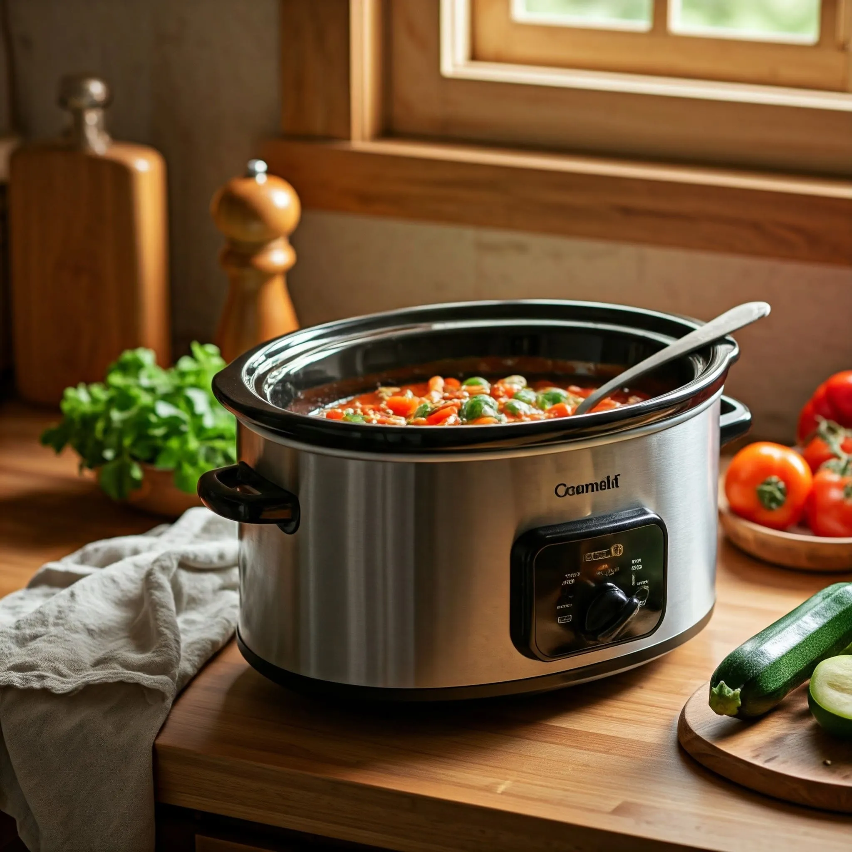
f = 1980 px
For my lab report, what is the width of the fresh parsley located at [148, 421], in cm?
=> Approximately 14.7 centimeters.
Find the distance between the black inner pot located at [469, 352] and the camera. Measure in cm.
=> I'd estimate 145.2 centimeters.
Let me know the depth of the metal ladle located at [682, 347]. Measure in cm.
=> Roughly 133.3 centimeters.
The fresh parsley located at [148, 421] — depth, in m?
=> That's 1.564 meters.
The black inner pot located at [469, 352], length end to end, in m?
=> Approximately 0.373 meters.
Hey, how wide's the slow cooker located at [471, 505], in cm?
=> 30.0 centimeters wide.
